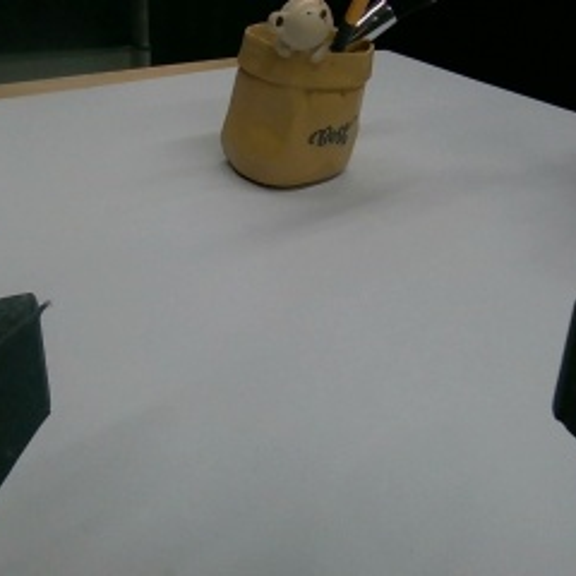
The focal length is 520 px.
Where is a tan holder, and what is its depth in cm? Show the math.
Pixel: (291, 126)
Edge pixels: (278, 185), (307, 54)
Span in the image = √((307 - 278)² + (185 - 54)²) = 134 px
Real span ≈ 7.2 cm
Depth = focal length · real span / span in the image = 520 · 7.2 / 134 = 27.9 cm
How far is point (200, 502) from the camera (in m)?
0.150
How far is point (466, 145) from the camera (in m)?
0.405
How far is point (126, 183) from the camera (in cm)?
30.0
